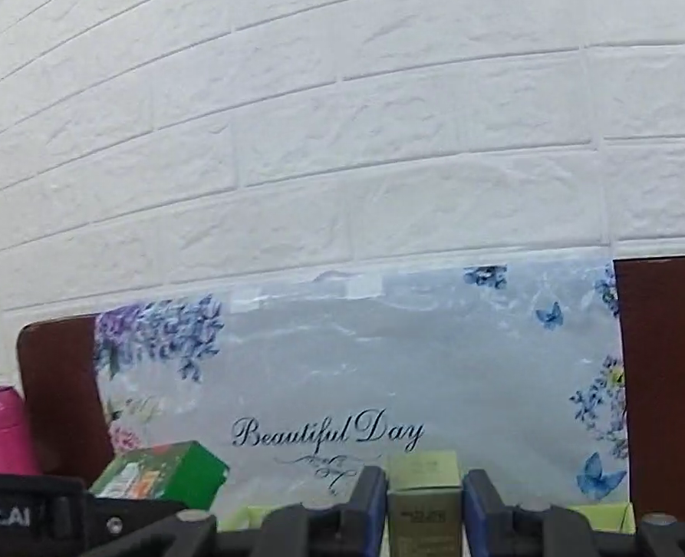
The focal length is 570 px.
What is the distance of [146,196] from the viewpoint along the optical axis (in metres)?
0.541

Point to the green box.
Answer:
(163, 479)

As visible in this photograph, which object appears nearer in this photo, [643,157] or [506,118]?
[643,157]

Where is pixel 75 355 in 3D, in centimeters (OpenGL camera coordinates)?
(-29.1, -7.5, -56.7)

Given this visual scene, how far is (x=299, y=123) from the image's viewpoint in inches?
18.75

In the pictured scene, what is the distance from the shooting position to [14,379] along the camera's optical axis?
0.646m

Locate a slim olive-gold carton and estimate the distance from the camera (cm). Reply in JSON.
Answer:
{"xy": [425, 551], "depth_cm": 11.4}

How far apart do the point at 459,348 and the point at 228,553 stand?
0.343 m

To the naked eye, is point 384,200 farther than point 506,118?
Yes

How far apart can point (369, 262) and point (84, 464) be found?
0.399 m

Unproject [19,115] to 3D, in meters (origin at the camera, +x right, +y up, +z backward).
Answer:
(-0.411, 0.213, -0.618)

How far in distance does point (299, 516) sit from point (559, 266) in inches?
13.49

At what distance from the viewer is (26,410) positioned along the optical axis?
57.6 cm

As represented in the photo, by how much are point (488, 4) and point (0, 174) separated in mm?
603

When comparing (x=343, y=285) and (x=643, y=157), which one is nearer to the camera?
(x=643, y=157)

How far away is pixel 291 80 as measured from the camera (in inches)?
18.80

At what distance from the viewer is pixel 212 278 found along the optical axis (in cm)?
51.5

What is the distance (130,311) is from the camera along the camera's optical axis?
538mm

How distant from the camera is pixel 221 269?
512 mm
